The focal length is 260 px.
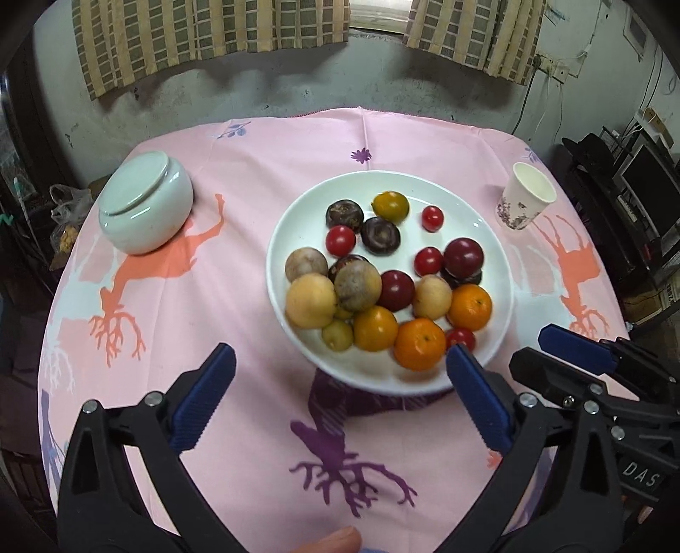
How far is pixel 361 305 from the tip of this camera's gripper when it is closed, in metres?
0.074

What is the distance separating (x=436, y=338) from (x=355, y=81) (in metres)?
0.862

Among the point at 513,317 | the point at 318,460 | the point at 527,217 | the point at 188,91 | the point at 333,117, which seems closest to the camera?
the point at 318,460

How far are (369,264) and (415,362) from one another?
89 mm

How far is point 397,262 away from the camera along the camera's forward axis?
0.903 feet

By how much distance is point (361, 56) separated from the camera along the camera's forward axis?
628mm

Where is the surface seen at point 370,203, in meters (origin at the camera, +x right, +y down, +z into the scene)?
(0.036, -0.080, 0.304)

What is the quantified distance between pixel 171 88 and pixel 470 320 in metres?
1.046

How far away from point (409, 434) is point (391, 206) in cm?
23.2

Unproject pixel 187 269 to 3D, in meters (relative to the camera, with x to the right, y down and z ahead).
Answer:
(-0.169, -0.002, 0.255)

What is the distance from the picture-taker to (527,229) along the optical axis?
0.316 meters

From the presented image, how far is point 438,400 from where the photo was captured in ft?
0.681

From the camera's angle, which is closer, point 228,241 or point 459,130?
point 228,241

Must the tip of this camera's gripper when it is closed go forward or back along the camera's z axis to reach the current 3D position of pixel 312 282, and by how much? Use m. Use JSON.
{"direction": "forward", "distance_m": 0.070}

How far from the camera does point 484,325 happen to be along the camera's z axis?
21.3 centimetres

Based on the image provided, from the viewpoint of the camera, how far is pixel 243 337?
0.741ft

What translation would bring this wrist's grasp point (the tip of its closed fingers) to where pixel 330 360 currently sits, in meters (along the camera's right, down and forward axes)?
(-0.008, 0.037, 0.070)

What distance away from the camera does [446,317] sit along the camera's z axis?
0.788ft

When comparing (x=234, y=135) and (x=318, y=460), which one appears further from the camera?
(x=234, y=135)

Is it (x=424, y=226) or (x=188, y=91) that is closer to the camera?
(x=424, y=226)

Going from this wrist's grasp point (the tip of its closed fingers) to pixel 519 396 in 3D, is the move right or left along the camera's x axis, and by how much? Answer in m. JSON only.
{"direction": "right", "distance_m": 0.060}

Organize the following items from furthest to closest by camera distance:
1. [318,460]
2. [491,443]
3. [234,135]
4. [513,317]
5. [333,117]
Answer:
[333,117]
[234,135]
[513,317]
[318,460]
[491,443]

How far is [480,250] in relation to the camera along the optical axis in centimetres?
22.0

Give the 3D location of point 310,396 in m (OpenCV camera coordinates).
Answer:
(-0.026, 0.108, 0.208)

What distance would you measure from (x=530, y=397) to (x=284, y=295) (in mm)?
198

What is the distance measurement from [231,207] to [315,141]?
17.3 centimetres

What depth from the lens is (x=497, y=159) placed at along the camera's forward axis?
38.3cm
